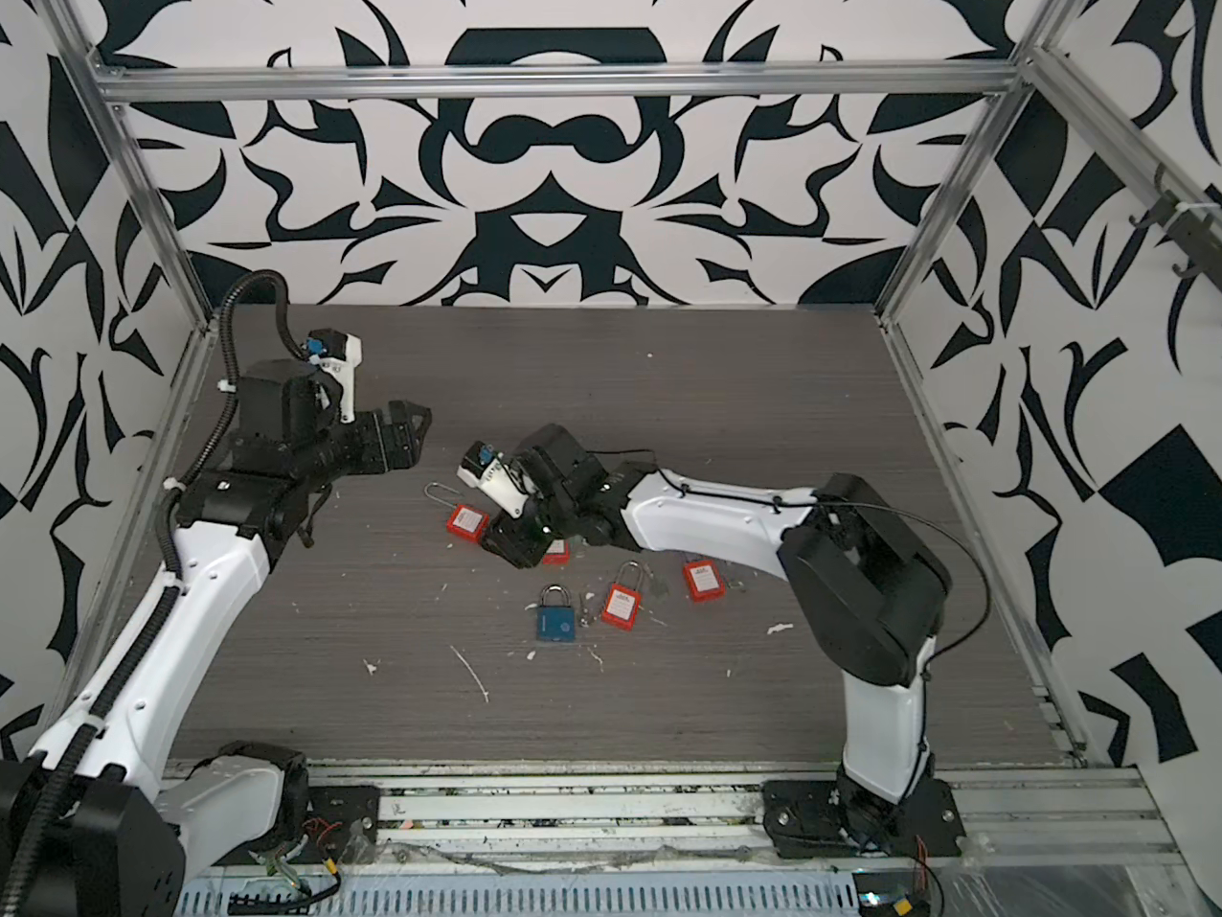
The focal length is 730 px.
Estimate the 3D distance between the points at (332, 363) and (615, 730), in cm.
51.5
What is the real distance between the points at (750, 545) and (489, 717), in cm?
42.2
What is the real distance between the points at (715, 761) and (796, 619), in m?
0.357
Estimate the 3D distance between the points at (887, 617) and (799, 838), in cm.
38.3
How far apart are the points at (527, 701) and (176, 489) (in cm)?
48.2
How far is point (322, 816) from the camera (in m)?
0.753
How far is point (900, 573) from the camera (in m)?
0.531
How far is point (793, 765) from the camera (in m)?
0.804
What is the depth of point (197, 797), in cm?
53.7
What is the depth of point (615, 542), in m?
0.713
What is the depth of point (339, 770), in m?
0.814
